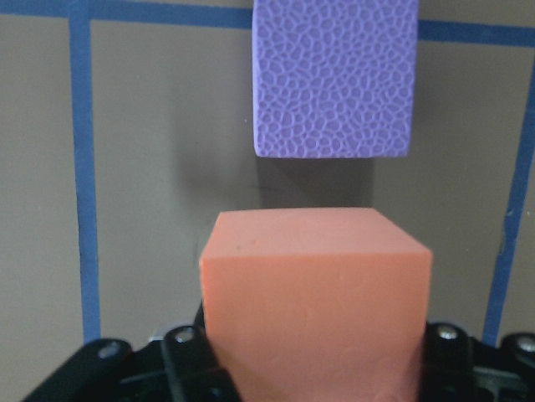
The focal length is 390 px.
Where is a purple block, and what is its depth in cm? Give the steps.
Pixel: (334, 75)
Endpoints: (252, 79), (414, 79)
Size in pixels = 414 - 252 = 162 px
Real size ~ 5.9 cm
Depth = focal length * real size / size in pixels = 390 * 5.9 / 162 = 14.2 cm
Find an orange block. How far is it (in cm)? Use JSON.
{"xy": [313, 302], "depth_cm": 10.9}
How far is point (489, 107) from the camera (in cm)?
21.1
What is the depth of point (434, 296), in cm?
23.4
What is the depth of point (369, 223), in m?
0.143
